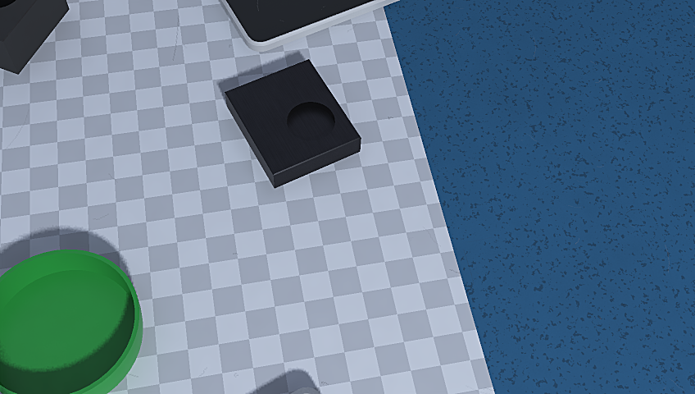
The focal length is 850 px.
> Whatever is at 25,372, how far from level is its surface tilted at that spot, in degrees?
0
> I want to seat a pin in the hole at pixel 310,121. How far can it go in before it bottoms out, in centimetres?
0.5
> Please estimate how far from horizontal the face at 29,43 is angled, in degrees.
90
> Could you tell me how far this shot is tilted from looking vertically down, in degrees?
31
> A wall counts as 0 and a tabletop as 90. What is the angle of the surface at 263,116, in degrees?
90
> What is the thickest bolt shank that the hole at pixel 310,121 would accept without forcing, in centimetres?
2.7
